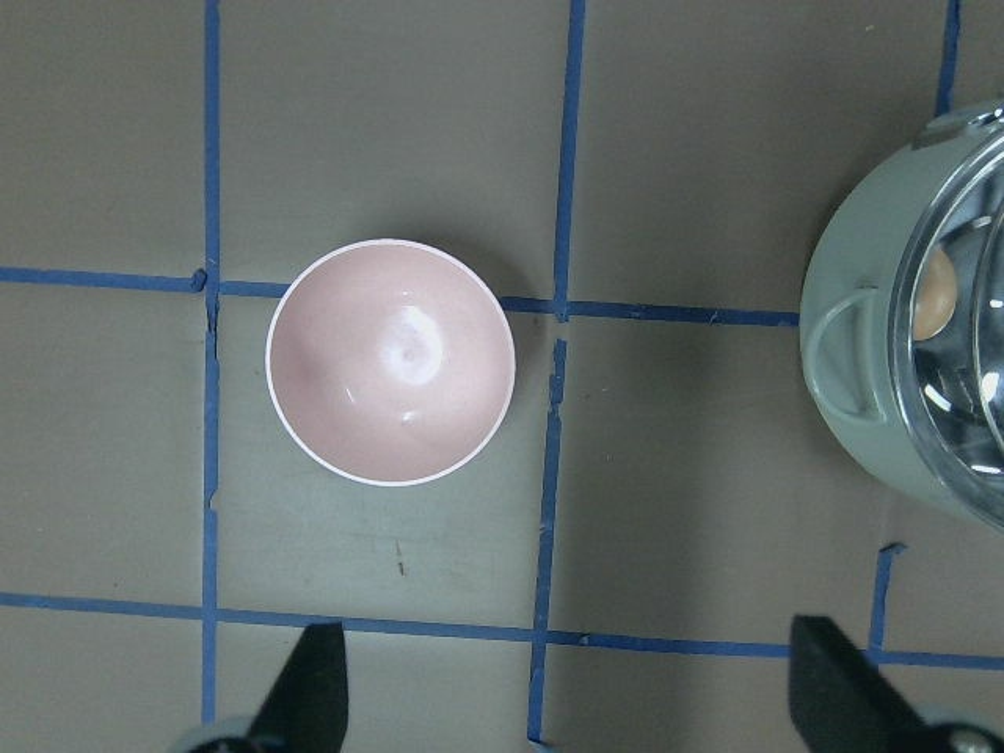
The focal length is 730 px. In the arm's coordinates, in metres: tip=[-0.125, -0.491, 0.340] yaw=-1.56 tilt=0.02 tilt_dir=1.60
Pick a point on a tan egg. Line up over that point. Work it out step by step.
Tan egg: at (938, 286)
Where the gripper would land: (535, 408)
Gap right in the image ~ 0.236 m
Gap up in the image ~ 0.081 m
Image right, in the arm's axes = (cos(yaw), sin(yaw)) = (cos(-1.56), sin(-1.56)) = (0.011, -1.000)
Image up, in the arm's axes = (-sin(yaw), cos(yaw)) = (1.000, 0.011)
Move = gap right * image right + gap up * image up = 0.236 * (0.011, -1.000) + 0.081 * (1.000, 0.011) = (0.084, -0.235) m
New position = tip + move = (-0.125, -0.491) + (0.084, -0.235) = (-0.041, -0.726) m
Distance to move = sqrt(0.084**2 + (-0.235)**2) = 0.250 m
Lined up before moving (within 0.02 m)? 0.250 >= 0.02, so no
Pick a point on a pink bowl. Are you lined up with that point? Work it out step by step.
Pink bowl: at (392, 353)
Where the gripper would land: (535, 408)
Gap right in the image ~ -0.097 m
Gap up in the image ~ 0.040 m
Image right, in the arm's axes = (cos(yaw), sin(yaw)) = (cos(-1.56), sin(-1.56)) = (0.011, -1.000)
Image up, in the arm's axes = (-sin(yaw), cos(yaw)) = (1.000, 0.011)
Move = gap right * image right + gap up * image up = -0.097 * (0.011, -1.000) + 0.040 * (1.000, 0.011) = (0.039, 0.097) m
New position = tip + move = (-0.125, -0.491) + (0.039, 0.097) = (-0.086, -0.394) m
Distance to move = sqrt(0.039**2 + 0.097**2) = 0.105 m
Lined up (within 0.02 m)? 0.105 >= 0.02, so no
